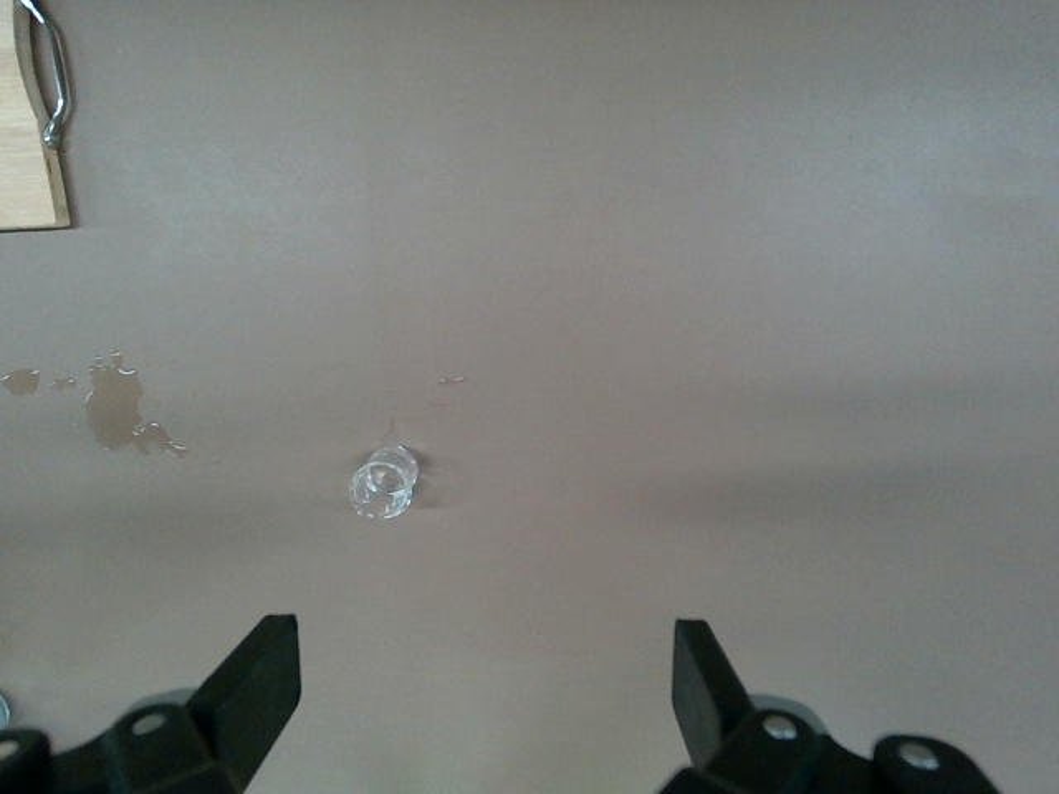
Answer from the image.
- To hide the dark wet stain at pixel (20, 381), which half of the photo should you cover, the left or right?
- left
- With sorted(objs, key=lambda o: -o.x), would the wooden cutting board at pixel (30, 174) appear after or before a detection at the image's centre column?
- after
